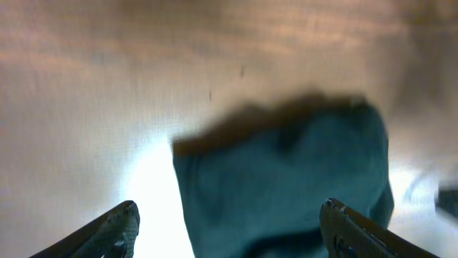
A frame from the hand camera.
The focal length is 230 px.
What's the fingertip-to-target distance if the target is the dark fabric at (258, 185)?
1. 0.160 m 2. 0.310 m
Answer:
1. 0.160 m
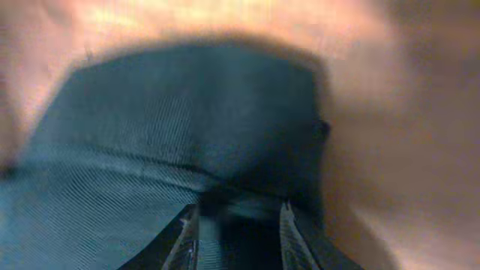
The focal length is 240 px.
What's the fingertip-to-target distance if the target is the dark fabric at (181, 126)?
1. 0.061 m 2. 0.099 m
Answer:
1. 0.061 m
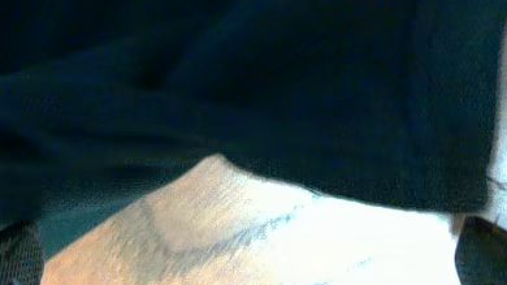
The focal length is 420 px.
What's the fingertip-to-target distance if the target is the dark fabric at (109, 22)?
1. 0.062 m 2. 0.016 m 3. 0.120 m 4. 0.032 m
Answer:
1. 0.062 m
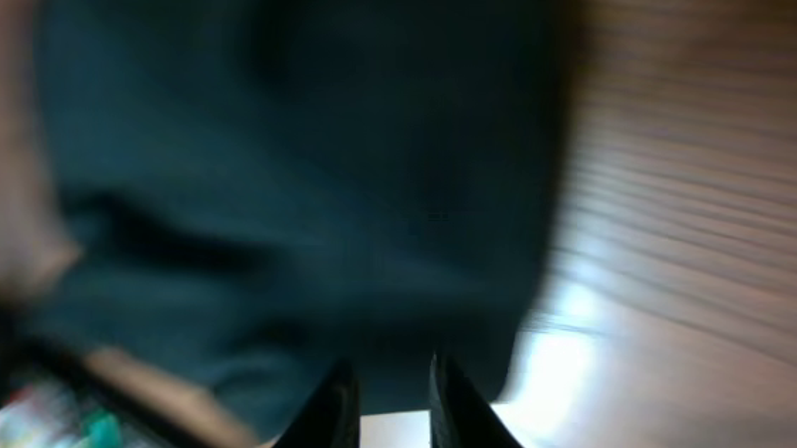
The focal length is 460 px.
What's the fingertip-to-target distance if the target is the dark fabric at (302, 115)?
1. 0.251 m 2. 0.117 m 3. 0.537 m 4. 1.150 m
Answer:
2. 0.117 m
